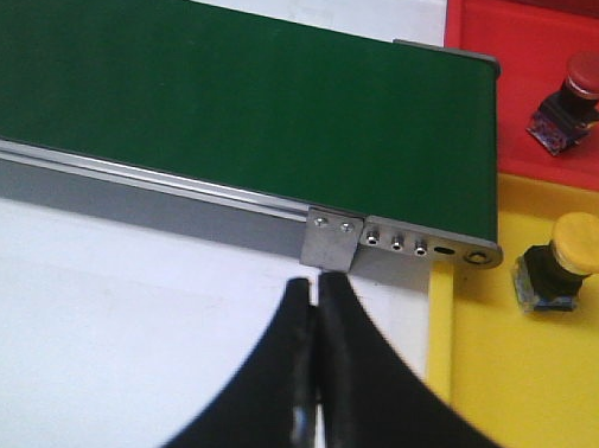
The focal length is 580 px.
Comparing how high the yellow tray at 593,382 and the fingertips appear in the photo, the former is lower.
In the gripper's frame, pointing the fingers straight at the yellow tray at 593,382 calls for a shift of 6.5 in right and 7.1 in down.
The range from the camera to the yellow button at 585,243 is 13.0 in.
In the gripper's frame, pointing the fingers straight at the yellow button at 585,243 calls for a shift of 5.9 in right and 3.5 in down.
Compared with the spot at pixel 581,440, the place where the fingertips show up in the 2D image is higher.
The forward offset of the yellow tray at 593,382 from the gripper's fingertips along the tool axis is 7.5 in.
